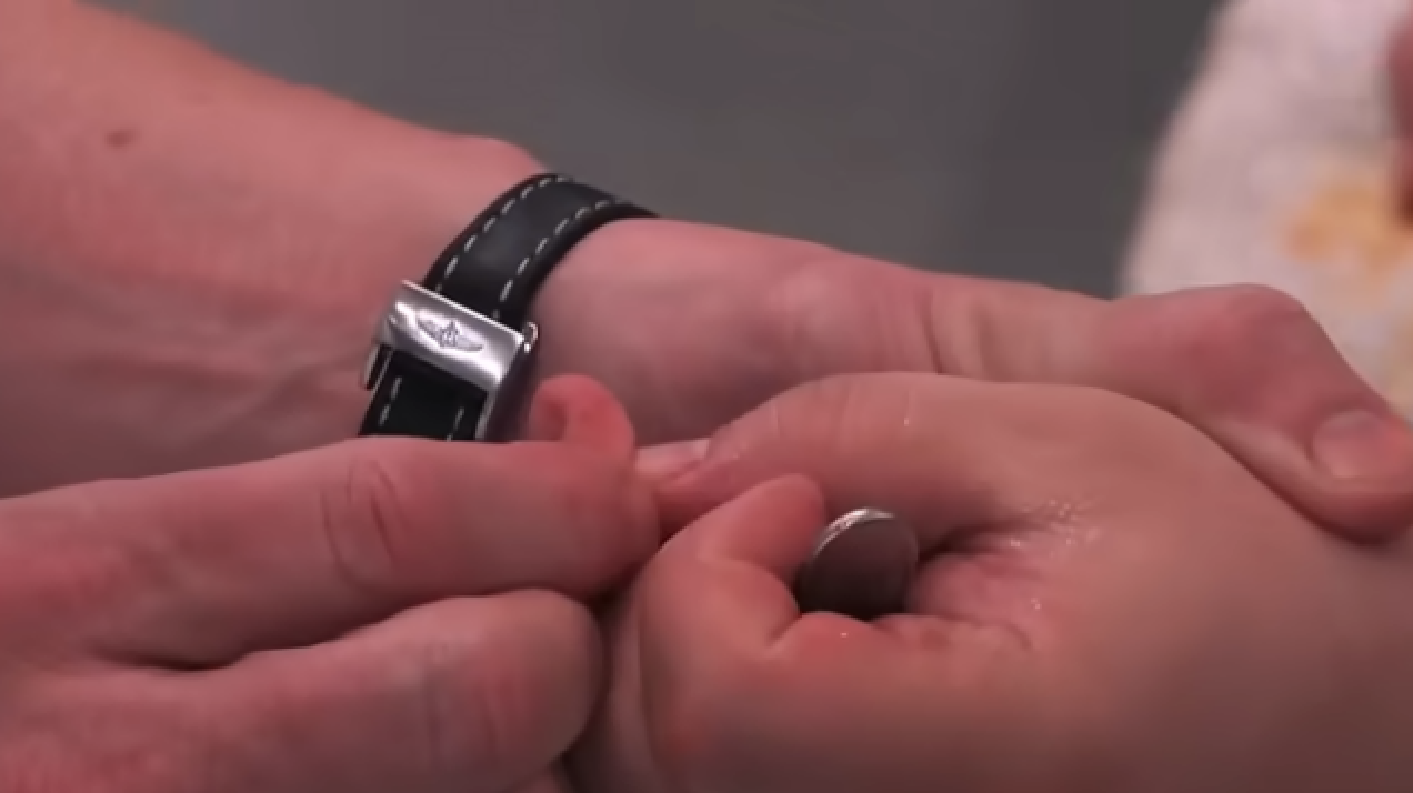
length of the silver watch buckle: 21 millimetres
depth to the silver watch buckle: 376 millimetres
